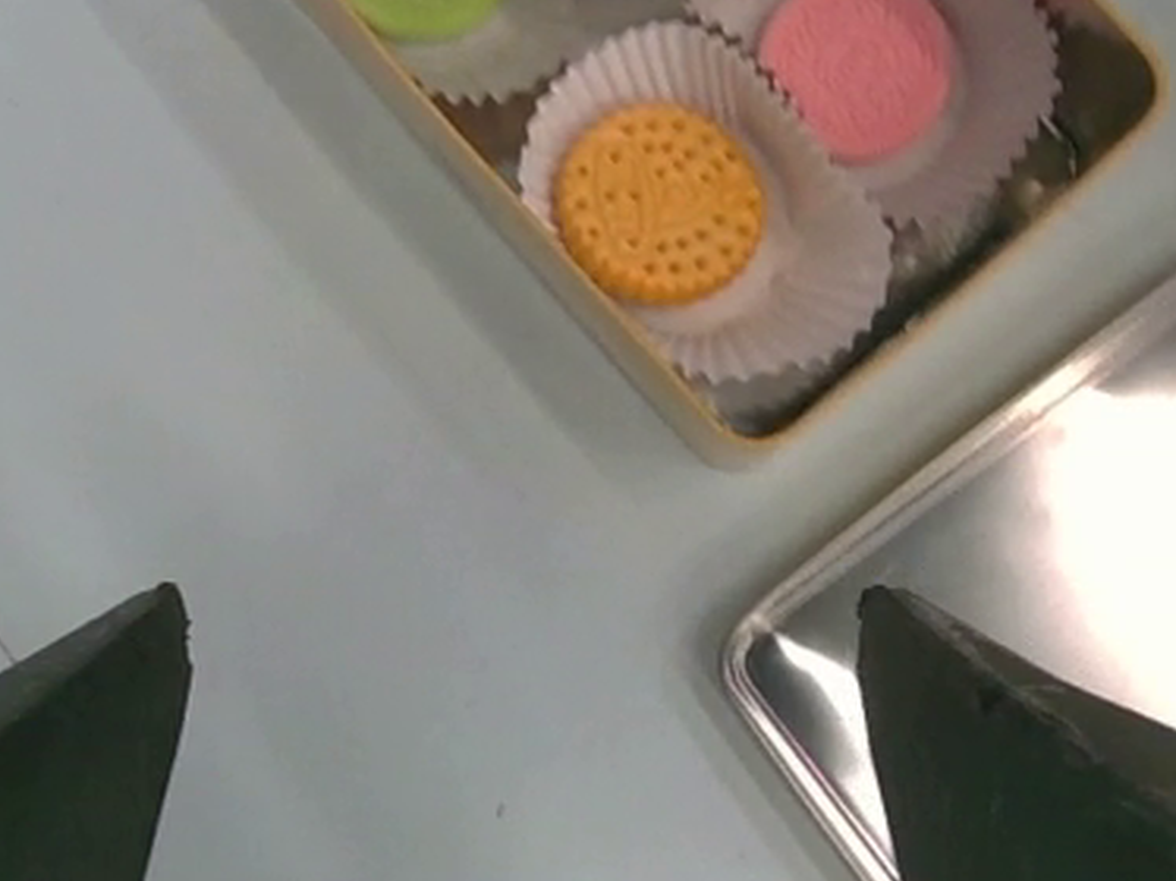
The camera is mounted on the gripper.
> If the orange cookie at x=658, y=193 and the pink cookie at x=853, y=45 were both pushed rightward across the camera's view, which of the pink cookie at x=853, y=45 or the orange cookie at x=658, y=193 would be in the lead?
the pink cookie
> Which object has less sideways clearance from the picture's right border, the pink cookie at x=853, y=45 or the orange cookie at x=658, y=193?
the pink cookie
